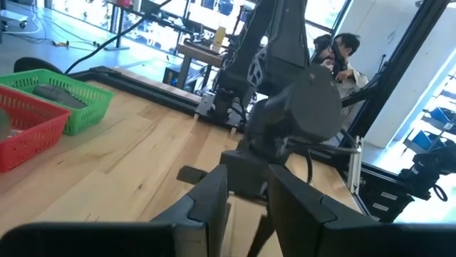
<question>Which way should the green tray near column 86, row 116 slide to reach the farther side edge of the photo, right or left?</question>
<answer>right</answer>
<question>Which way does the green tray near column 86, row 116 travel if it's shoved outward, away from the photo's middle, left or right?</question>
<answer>left</answer>
